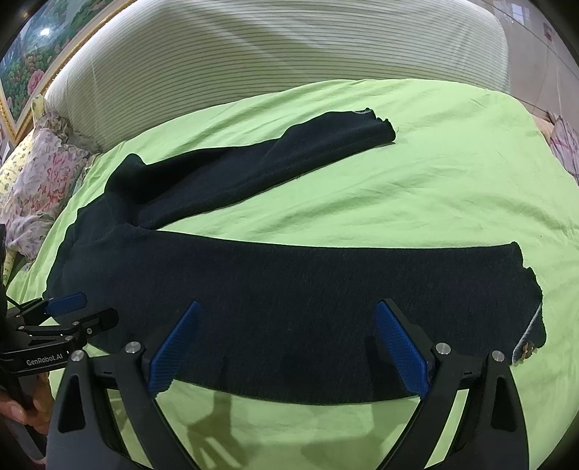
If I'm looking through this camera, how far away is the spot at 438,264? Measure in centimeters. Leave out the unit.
14.5
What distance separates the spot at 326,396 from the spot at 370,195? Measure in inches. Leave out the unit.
6.7
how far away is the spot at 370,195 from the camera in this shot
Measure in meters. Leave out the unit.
0.199
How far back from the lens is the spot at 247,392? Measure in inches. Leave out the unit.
4.7
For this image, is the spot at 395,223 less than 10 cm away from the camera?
No
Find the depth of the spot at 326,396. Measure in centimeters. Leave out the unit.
11.2
